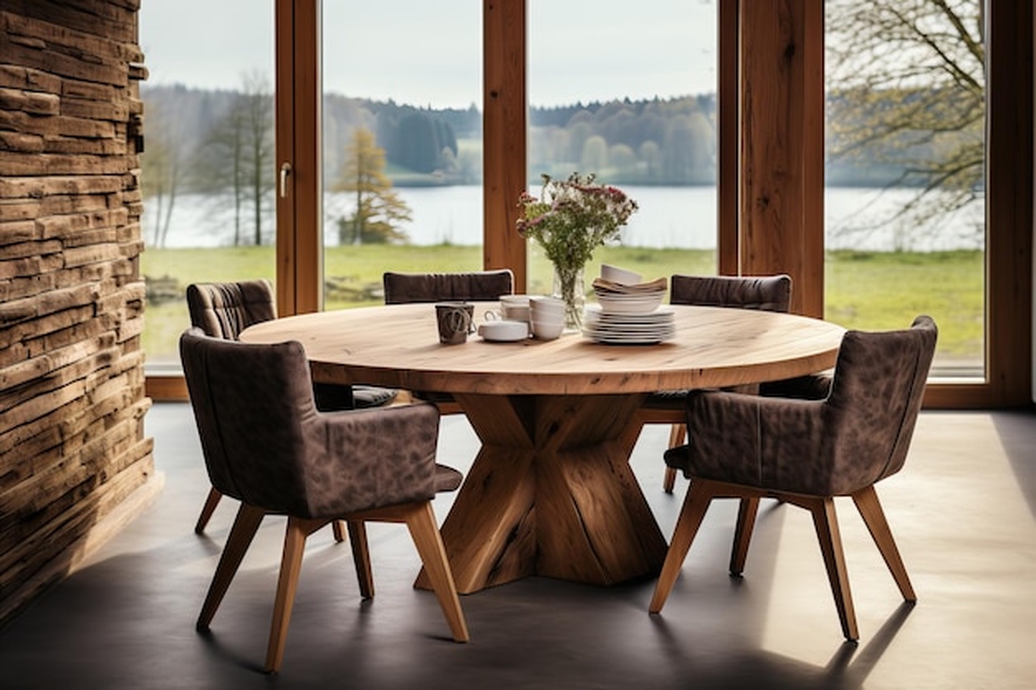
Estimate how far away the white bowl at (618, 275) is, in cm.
414.1
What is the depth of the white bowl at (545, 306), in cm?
410.5
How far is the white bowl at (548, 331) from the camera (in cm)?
409.8
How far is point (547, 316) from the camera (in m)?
4.09
